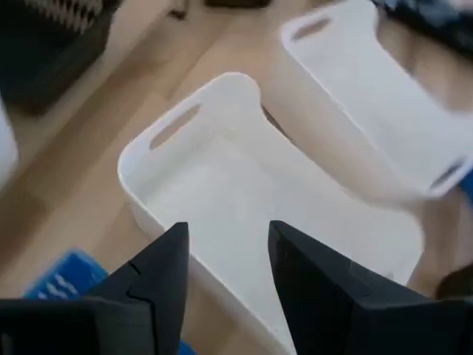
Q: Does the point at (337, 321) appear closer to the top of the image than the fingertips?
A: No.
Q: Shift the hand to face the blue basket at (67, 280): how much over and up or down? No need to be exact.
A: Correction is 0.10 m left and 0.08 m down.
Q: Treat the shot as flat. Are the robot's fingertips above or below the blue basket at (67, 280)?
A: The robot's fingertips appear above the blue basket at (67, 280) in the shot.
